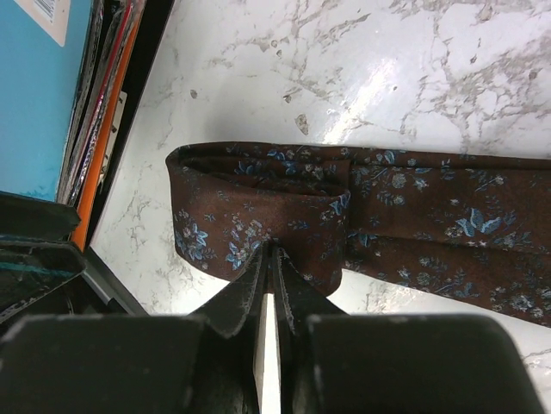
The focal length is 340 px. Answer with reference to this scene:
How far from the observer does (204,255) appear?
0.553 ft

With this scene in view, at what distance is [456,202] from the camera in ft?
0.466

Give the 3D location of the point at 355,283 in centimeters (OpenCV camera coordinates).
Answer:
(4.5, 4.2, 18.8)

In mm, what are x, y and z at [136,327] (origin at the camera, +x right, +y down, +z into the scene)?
(-14, 12, 33)

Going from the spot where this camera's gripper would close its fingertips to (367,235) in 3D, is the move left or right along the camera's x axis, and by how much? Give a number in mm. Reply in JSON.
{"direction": "right", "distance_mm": 48}

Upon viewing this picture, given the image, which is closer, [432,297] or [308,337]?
[308,337]

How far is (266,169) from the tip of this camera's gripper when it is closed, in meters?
0.052

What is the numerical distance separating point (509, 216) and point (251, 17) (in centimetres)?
15.3

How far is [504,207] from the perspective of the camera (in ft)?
0.443

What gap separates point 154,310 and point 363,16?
26.4 centimetres

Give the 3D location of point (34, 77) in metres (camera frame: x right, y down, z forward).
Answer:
(-0.150, -0.081, 0.207)

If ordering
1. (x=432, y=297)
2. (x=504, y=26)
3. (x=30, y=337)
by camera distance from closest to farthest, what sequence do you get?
(x=30, y=337), (x=504, y=26), (x=432, y=297)

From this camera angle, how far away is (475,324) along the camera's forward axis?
0.111ft

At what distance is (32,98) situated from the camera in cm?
21.6

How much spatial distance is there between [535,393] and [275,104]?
0.556 ft

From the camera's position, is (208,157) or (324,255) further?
(208,157)

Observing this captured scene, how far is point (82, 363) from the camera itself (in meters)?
0.031

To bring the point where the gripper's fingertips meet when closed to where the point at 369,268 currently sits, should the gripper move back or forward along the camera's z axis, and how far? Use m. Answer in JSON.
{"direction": "forward", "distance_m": 0.023}

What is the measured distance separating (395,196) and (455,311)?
6.8cm

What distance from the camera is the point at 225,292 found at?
0.310ft

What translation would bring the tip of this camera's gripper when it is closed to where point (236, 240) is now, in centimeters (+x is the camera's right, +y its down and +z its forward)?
(-1.6, -0.6, 0.7)

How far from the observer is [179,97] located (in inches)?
8.32

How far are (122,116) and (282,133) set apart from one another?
122 millimetres

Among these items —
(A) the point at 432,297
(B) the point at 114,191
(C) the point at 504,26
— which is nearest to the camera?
(C) the point at 504,26

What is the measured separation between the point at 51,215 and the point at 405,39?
18.6 cm

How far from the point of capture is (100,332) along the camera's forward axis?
0.108 feet
